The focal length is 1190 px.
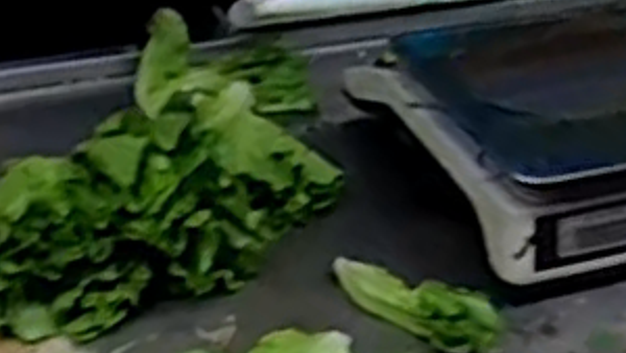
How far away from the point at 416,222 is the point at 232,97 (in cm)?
22.9

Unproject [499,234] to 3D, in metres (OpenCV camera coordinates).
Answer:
(0.139, 0.044, 0.882)

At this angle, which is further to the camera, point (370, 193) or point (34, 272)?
point (370, 193)

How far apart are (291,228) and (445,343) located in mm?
189

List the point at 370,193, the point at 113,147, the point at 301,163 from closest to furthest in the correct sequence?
the point at 113,147 < the point at 301,163 < the point at 370,193

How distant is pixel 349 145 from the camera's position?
110.4 cm

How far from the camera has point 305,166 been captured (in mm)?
962

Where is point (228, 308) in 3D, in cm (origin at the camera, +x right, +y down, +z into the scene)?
(-6.3, 9.8, 88.4)

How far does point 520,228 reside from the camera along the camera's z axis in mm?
869

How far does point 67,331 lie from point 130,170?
4.98 inches

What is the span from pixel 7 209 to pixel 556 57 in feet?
1.56

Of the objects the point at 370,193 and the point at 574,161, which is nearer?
the point at 574,161

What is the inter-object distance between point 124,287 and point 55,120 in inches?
13.99

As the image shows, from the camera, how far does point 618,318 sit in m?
0.89

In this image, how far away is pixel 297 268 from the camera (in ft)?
3.04

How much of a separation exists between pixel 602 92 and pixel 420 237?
19.6cm

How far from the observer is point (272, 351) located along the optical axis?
32.29 inches

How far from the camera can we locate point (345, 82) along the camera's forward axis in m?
1.14

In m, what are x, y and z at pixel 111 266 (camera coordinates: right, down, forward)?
(-0.143, 0.064, 0.842)

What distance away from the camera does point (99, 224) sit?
0.81 meters

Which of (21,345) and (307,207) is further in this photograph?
(307,207)

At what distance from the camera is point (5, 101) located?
113.9 cm

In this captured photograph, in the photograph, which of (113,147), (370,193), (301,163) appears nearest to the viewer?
(113,147)
